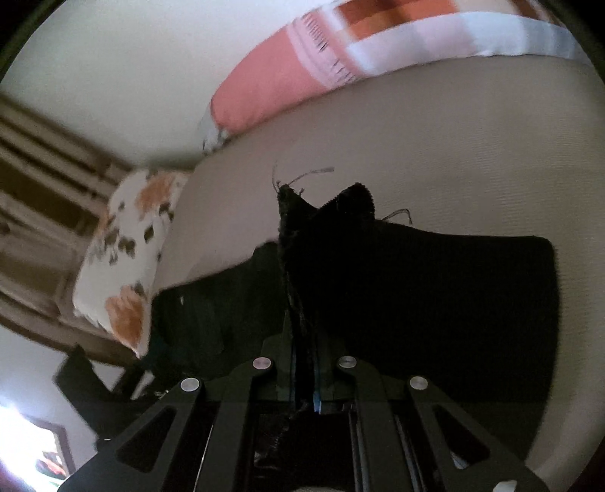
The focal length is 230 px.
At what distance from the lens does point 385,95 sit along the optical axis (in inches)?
10.35

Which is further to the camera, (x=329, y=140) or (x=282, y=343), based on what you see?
(x=329, y=140)

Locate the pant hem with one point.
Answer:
(325, 212)

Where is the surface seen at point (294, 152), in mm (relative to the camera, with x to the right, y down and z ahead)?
(-10, -164, 341)

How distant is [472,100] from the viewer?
0.174m

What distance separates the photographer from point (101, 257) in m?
0.577

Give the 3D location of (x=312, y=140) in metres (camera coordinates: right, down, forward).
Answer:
(0.017, -0.178, 0.324)

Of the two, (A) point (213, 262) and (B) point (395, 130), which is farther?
(A) point (213, 262)

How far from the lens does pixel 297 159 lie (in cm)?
33.0

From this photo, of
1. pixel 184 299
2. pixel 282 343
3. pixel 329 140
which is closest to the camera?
pixel 282 343

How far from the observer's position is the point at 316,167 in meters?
0.296

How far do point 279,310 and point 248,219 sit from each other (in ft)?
0.561

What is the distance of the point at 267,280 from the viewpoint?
0.258m

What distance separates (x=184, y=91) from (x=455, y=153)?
64.0 cm

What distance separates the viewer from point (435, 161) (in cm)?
19.2

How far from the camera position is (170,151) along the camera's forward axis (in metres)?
0.722

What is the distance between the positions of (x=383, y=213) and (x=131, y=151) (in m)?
1.042

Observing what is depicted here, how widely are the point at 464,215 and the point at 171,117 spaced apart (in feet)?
2.565
